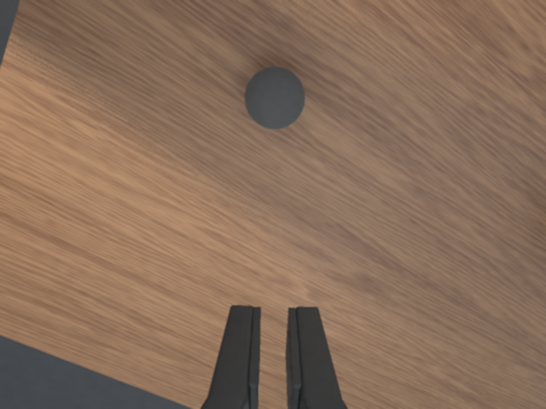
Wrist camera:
### What is the direct line distance between pixel (x=263, y=311) and the ball at (x=275, y=97) (inches)?
12.1 in.

### What's the length of the vector from pixel (x=477, y=115) to pixel (x=334, y=53) (inches)?
6.4 in.

### Of the ball at (x=275, y=97) and pixel (x=477, y=115), which sits deeper in the scene?
Pixel (x=477, y=115).

### Pixel (x=263, y=311) vs pixel (x=334, y=53): is the first one nearer the camera?
Nope.

### How much distance lies between pixel (x=532, y=35) and pixel (x=438, y=278), point to point (inches)?
11.4 in.

### Looking at this photo, is pixel (x=438, y=278) or pixel (x=223, y=148) farther from where the picture was taken?
Pixel (x=438, y=278).

